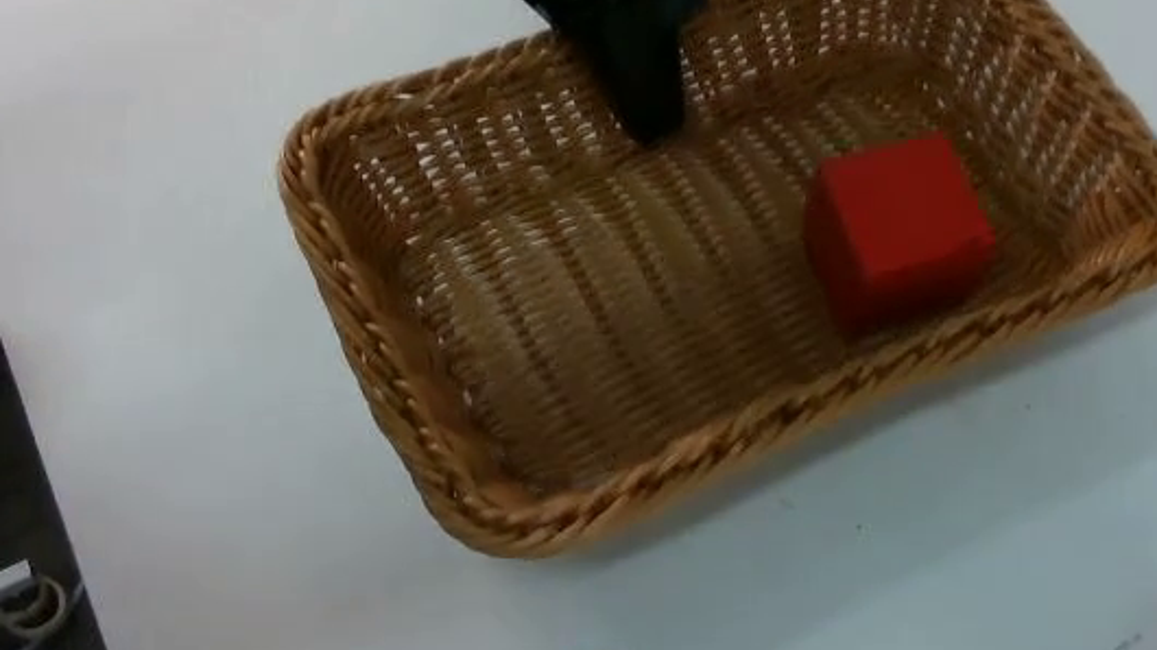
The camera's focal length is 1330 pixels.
Of two statements, 'the cube at pixel [896, 232] is left of the centre' and 'the cube at pixel [896, 232] is right of the centre', which is false, the second or the first?
=> the first
If you stood in front of the camera looking at it, would the cube at pixel [896, 232] be on your left?
=> yes
